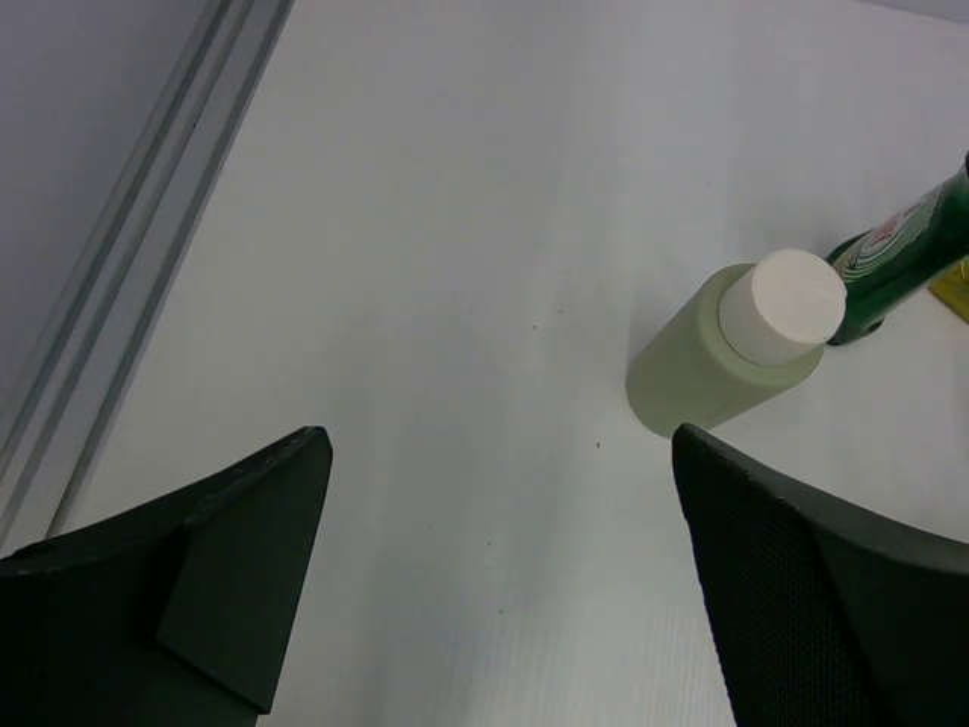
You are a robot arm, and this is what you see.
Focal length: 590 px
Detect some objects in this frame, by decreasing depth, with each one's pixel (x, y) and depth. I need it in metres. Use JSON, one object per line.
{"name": "green glass bottle", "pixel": [881, 267], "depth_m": 0.354}
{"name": "light green bottle", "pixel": [750, 335], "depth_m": 0.270}

